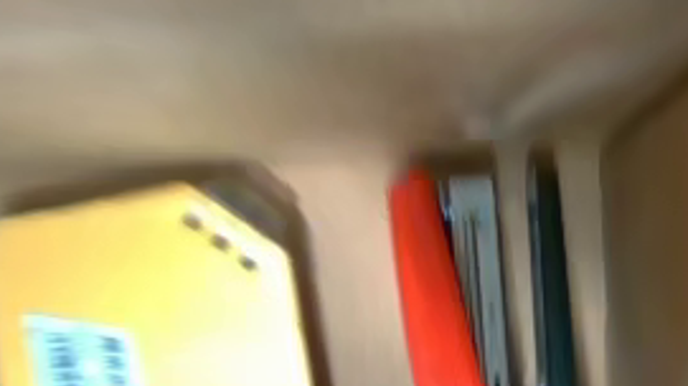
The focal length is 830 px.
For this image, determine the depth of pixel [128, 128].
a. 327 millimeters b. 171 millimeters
b
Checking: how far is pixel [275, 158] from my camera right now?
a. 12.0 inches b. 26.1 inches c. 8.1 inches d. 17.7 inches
c
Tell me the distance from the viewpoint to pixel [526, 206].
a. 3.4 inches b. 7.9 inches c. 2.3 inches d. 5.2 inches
b
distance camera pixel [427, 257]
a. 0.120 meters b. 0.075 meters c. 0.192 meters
c
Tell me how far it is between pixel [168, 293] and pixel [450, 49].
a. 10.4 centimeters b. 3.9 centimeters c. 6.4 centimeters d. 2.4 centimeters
a
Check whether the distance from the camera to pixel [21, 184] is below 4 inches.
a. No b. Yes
a
